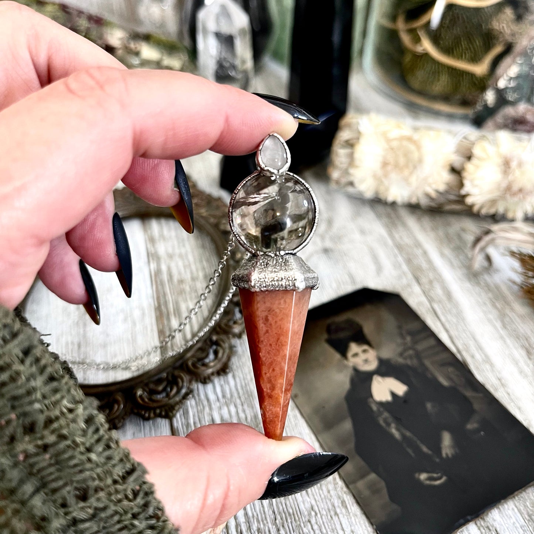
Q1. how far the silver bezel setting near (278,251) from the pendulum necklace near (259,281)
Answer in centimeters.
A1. 1.0

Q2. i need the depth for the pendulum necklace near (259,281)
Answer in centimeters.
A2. 14.8

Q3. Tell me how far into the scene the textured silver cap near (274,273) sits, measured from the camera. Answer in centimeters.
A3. 14.9

